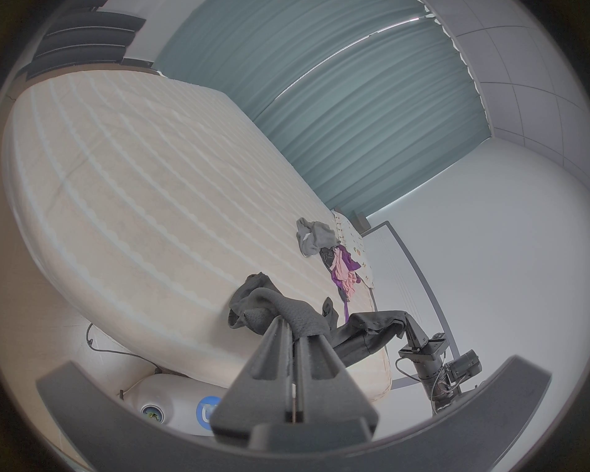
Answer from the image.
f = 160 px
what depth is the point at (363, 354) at 22.3 centimetres
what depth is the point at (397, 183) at 165.5 centimetres
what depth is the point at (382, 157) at 150.2 centimetres
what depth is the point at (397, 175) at 159.4 centimetres
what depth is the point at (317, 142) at 148.6 centimetres
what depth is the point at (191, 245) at 29.5 centimetres
